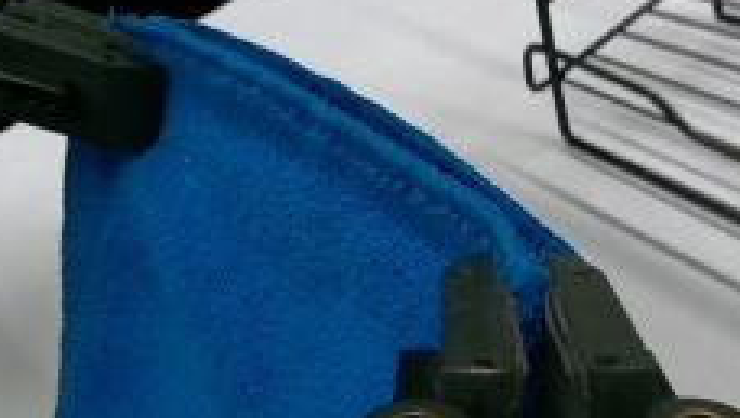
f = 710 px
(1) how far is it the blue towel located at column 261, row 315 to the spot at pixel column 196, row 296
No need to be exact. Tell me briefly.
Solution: Estimated: 22 mm.
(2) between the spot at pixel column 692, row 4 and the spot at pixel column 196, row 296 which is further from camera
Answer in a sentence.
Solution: The more distant is the spot at pixel column 692, row 4.
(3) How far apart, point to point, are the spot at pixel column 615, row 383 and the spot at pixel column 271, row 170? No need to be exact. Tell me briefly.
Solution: Around 107 mm, point to point.
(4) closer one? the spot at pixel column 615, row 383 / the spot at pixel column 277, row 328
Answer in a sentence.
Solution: The spot at pixel column 615, row 383 is nearer the lens.
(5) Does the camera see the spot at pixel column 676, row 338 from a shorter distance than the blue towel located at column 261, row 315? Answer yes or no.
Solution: no
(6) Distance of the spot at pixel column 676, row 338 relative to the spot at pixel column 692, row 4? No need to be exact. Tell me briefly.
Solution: Looks like 198 mm.
